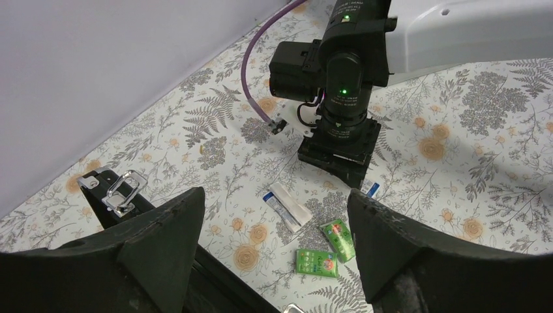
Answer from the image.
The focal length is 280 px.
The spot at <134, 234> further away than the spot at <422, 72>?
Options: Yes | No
No

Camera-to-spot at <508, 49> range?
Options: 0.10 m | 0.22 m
0.22 m

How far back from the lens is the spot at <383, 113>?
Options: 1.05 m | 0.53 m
0.53 m

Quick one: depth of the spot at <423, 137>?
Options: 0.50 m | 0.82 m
0.50 m

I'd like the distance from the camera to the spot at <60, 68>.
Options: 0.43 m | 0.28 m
0.43 m

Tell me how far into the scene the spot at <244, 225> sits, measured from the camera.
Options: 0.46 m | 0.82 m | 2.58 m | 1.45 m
0.46 m

